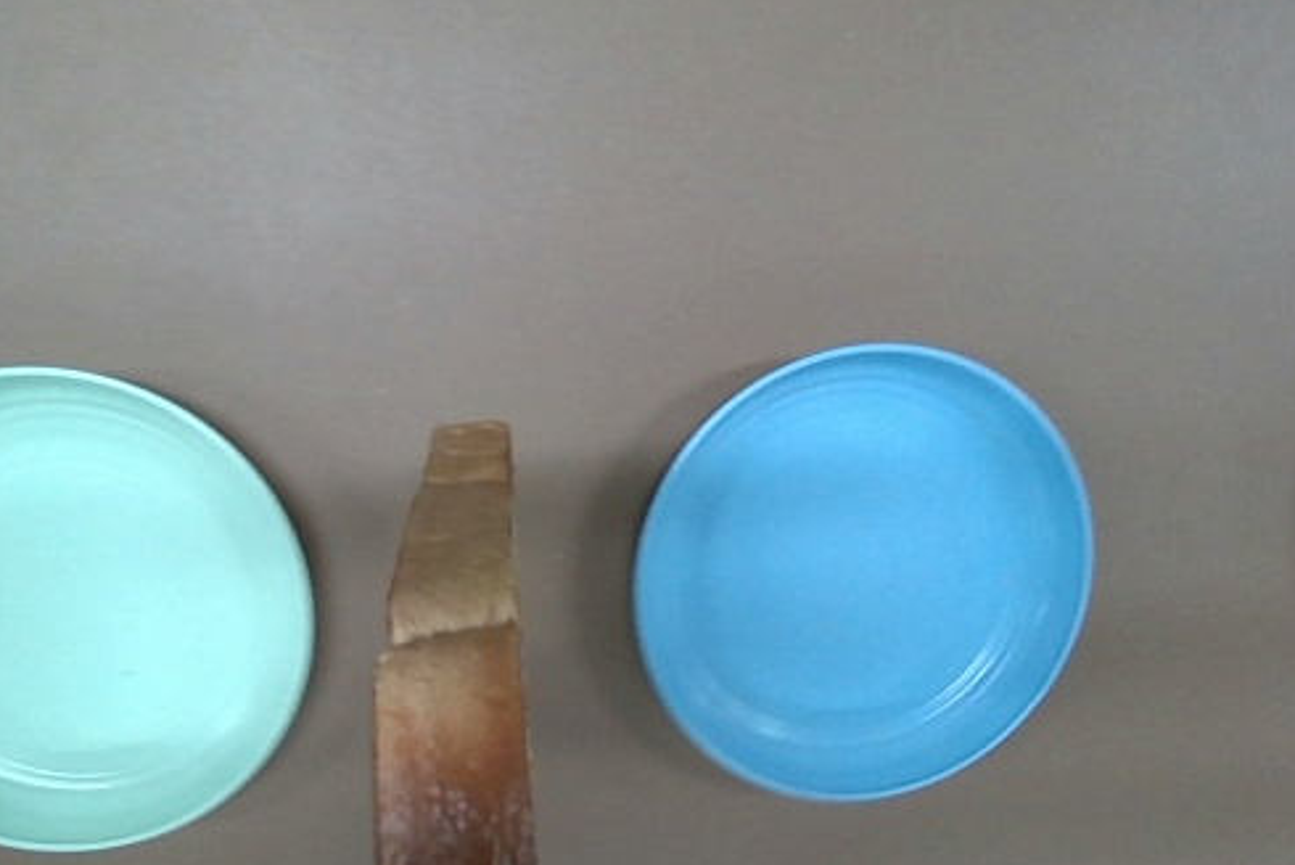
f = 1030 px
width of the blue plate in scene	20 centimetres.
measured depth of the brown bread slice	12 centimetres.
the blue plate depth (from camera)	45 centimetres.
